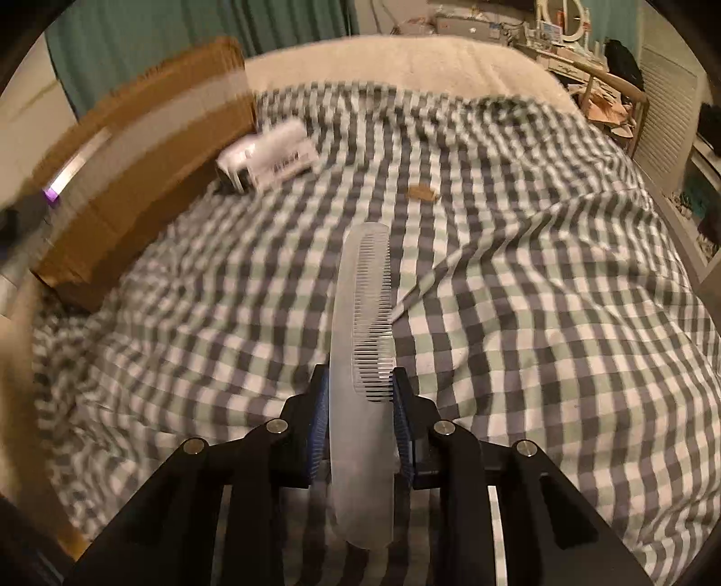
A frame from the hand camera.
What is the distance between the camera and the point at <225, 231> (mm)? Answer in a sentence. The z-distance from the camera to the point at <225, 231> is 199 mm.
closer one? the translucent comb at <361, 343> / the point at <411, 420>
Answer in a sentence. In the comparison between the translucent comb at <361, 343> and the point at <411, 420>, the closer to the camera is the point at <411, 420>.
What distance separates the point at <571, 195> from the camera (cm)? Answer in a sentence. The depth of the point at <571, 195> is 16.4 cm.
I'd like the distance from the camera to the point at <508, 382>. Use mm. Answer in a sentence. Looking through the camera, the point at <508, 382> is about 109 mm away.
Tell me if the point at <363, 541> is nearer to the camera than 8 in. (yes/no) Yes
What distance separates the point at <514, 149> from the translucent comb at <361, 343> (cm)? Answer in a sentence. Measured point to point, the point at <514, 149> and the translucent comb at <361, 343> are 25.0 cm apart.
